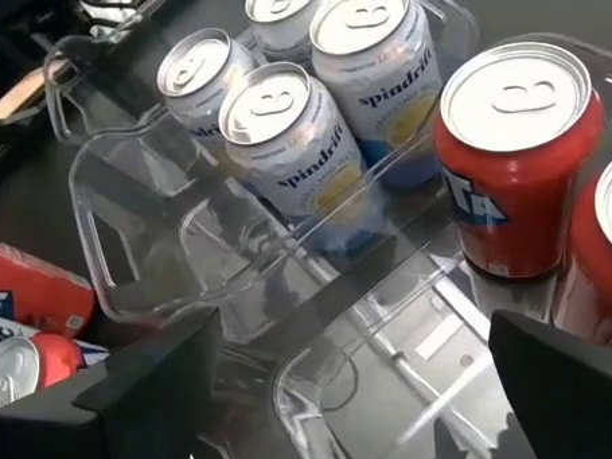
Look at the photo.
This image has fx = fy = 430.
How far is the red soda can at 31,362 from the end of the gripper fingers? (Unit: centimetres) Roughly is fine.
20 cm
